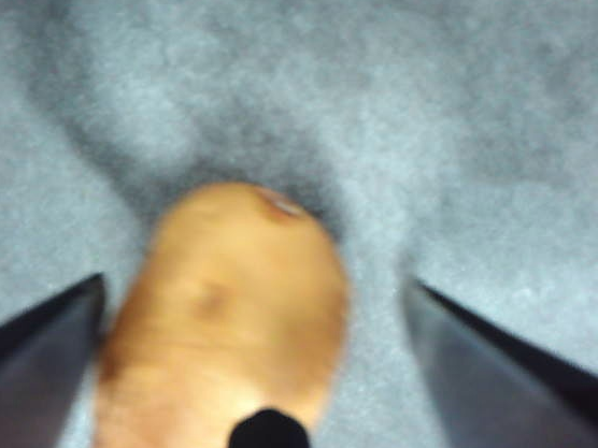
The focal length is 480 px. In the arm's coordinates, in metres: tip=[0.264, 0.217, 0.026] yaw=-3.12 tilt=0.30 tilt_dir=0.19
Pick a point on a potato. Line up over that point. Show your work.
Potato: at (226, 311)
Spot straight below the gripper: (262, 285)
Offset right in the image ≈ 0.000 m
Offset up in the image ≈ 0.012 m, after correcting for the viewing angle (in raw pixels, the point is below the landing spot)
Image right, in the arm's axes = (cos(yaw), sin(yaw)) = (cos(-3.12), sin(-3.12)) = (-1.000, -0.022)
Image up, in the arm's axes = (-sin(yaw), cos(yaw)) = (0.022, -1.000)
Move = offset right × image right + offset up × image up = 0.000 × (-1.000, -0.022) + 0.012 × (0.022, -1.000) = (0.000, -0.012) m
Goal = tip + move = (0.264, 0.217) + (0.000, -0.012) = (0.264, 0.205) m
Length of the move = √(0.000² + (-0.012)²) = 0.012 m
Lined up to begin with (within 0.02 m)? 0.012 < 0.02, so yes
